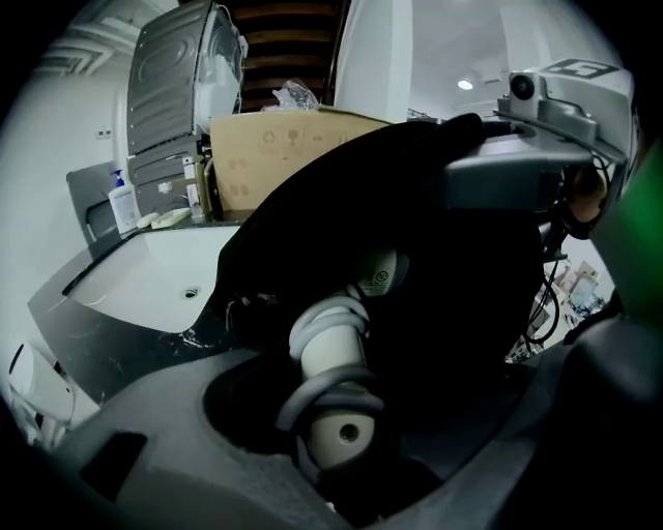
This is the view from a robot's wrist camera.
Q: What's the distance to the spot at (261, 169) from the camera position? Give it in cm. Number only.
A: 36.1
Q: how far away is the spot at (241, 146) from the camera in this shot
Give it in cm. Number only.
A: 31.4
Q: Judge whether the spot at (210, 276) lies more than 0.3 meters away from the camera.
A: yes
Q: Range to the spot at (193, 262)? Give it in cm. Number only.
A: 35.1
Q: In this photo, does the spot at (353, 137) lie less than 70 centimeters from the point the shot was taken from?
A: yes
